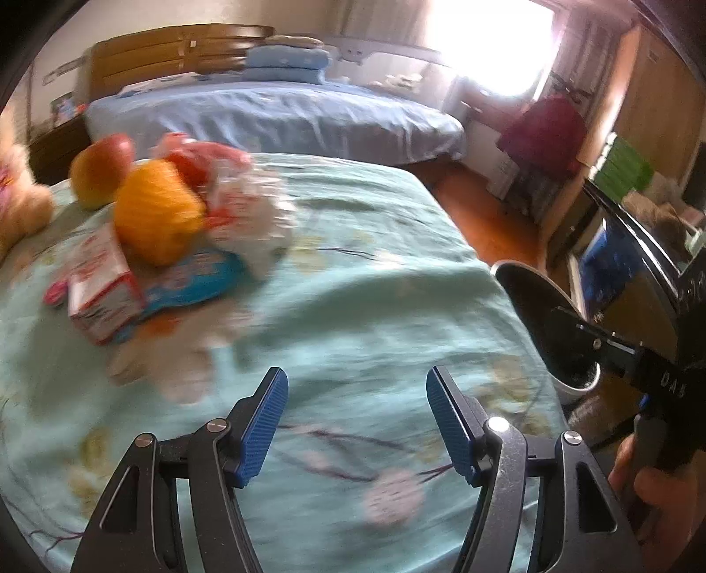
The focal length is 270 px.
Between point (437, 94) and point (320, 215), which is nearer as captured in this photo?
point (320, 215)

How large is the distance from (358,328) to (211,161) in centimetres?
21.3

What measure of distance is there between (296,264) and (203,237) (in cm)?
7.5

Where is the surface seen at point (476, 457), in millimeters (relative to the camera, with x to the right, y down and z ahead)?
(35, 46, 65)

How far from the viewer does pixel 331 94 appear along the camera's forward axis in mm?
602

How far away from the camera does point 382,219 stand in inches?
10.87

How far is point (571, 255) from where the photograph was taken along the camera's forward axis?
0.901 metres

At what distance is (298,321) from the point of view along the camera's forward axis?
16.7cm

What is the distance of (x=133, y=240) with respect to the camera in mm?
144

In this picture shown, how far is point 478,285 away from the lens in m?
0.230

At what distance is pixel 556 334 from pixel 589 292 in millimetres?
525

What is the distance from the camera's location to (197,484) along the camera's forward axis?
0.154 ft

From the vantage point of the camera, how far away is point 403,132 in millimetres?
851

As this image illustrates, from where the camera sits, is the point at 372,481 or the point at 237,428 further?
the point at 372,481

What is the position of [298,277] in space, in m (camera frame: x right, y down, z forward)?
(-0.043, -0.018, 0.194)

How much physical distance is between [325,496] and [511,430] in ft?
0.297

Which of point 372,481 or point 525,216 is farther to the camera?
point 525,216

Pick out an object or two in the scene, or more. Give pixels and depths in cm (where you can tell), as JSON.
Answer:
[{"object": "apple", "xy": [104, 170]}, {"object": "carton", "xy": [104, 291]}, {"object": "bed", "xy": [353, 273], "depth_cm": 20.1}]
